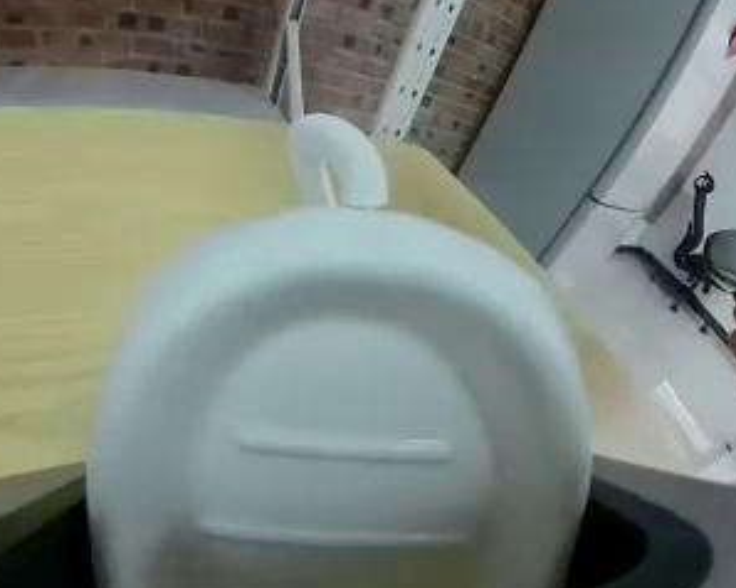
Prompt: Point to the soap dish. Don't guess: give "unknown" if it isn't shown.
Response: [332, 473]

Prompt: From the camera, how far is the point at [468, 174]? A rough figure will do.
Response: 1384 mm

